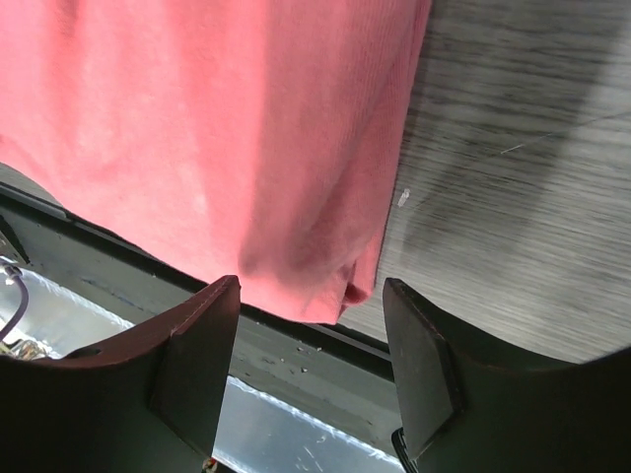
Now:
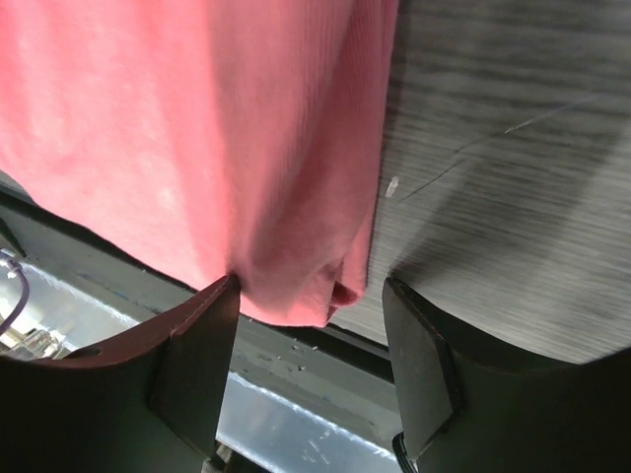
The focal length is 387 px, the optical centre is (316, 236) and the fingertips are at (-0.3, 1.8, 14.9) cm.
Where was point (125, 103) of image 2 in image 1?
[176, 120]
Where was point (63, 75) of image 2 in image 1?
[121, 94]
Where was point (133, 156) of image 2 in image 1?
[175, 165]
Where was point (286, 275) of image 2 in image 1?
[313, 274]
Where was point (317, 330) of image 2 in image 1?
[320, 332]
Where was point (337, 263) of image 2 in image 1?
[351, 264]
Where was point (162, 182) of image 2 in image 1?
[199, 190]
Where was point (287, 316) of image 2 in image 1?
[304, 312]
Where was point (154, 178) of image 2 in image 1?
[192, 186]
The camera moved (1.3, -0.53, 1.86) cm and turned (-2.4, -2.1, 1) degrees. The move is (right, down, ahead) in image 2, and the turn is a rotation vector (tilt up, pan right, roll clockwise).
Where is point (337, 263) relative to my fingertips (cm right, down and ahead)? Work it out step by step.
In image 1: (351, 264)
Lens distortion: small
With the camera's turn undone = (351, 264) rotated by (2.4, 2.1, -1) degrees = (366, 247)
Parallax in x = 366 - 337 = 29 px
Pixels from centre = 366 - 316 = 50 px
Depth = (focal length * move right - pixels from centre * move ahead) / parallax = (387 * 1.3 - 50 * 1.86) / 29 = (503.1 - 93) / 29 = 410.1 / 29 = 14.1 cm
Right of the camera = (x - centre x) * depth / focal length = (337 - 316) * 14.1 / 387 = 0.8 cm
Down from the camera = (y - centre y) * depth / focal length = (263 - 236) * 14.1 / 387 = 1.0 cm
Offset = (right, down, depth) - fingertips = (0.8, 1.0, 14.1) - (-0.3, 1.8, 14.9) = (1.1, -0.8, -0.8) cm
Between the fingers? maybe
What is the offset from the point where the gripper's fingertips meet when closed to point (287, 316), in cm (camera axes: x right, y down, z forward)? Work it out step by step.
In image 1: (304, 312)
Lens distortion: small
With the camera's turn undone = (304, 312) rotated by (2.4, 2.1, -1) degrees = (319, 295)
Parallax in x = 319 - 287 = 32 px
Pixels from centre = 319 - 316 = 3 px
Depth = (focal length * move right - pixels from centre * move ahead) / parallax = (387 * 1.3 - 3 * 1.86) / 32 = (503.1 - 5.58) / 32 = 497.52 / 32 = 15.5 cm
Right of the camera = (x - centre x) * depth / focal length = (287 - 316) * 15.5 / 387 = -1.2 cm
Down from the camera = (y - centre y) * depth / focal length = (316 - 236) * 15.5 / 387 = 3.2 cm
Offset = (right, down, depth) - fingertips = (-1.2, 3.2, 15.5) - (-0.3, 1.8, 14.9) = (-0.9, 1.4, 0.6) cm
Between the fingers? maybe
